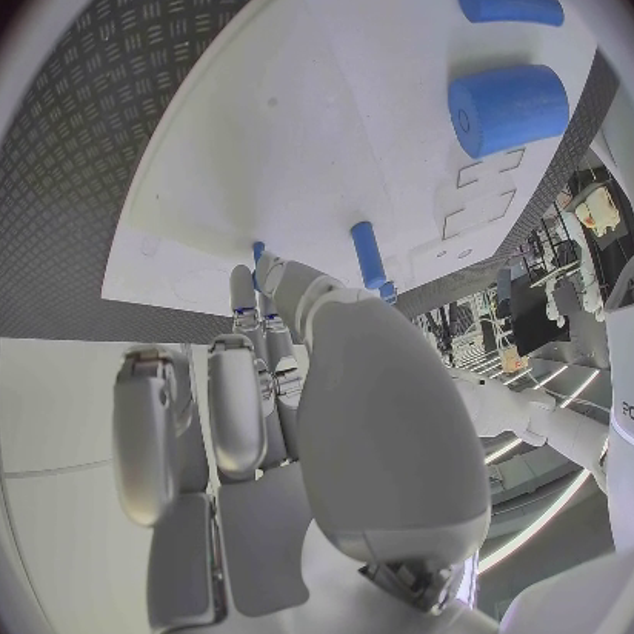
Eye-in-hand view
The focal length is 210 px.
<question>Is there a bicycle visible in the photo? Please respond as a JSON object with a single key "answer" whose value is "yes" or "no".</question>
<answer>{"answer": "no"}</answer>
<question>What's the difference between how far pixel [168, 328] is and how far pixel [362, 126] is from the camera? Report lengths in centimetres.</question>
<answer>16.7 cm</answer>
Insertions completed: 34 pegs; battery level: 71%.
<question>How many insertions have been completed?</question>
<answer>34 pegs</answer>
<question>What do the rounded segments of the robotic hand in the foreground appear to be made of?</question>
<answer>They appear to be made of smooth grey plastic or metal.</answer>
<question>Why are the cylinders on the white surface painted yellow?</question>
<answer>The cylinders on the white surface are blue, not yellow.</answer>
